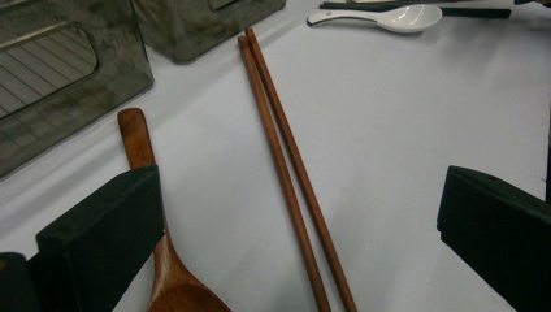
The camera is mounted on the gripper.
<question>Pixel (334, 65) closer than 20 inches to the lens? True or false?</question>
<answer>true</answer>
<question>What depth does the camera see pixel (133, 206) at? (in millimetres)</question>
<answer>It's about 71 millimetres away.</answer>
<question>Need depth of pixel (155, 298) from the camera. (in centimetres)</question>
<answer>It's roughly 11.6 centimetres from the lens.</answer>
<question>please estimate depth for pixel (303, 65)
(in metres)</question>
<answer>Maybe 0.242 metres.</answer>
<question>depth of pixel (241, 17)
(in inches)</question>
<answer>Pixel (241, 17) sits about 9.7 inches away.</answer>
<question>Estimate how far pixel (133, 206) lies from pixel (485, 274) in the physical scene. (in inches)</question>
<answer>Around 3.6 inches.</answer>
